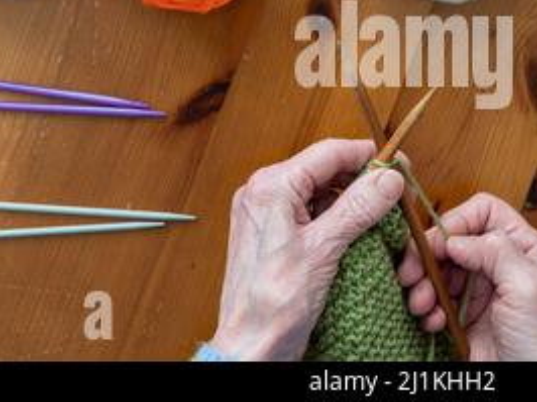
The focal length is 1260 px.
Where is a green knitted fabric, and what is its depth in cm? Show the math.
Position in the image: (372, 306)
Edge pixels: (366, 360), (396, 209)
Span in the image = √((396 - 366)² + (360 - 209)²) = 154 px
Physical span ≈ 10.0 cm
Distance = focal length × physical span / span in the image = 1260 × 10.0 / 154 = 81.8 cm
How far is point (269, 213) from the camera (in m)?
0.824
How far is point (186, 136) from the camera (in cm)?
91.8
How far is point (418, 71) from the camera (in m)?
0.930
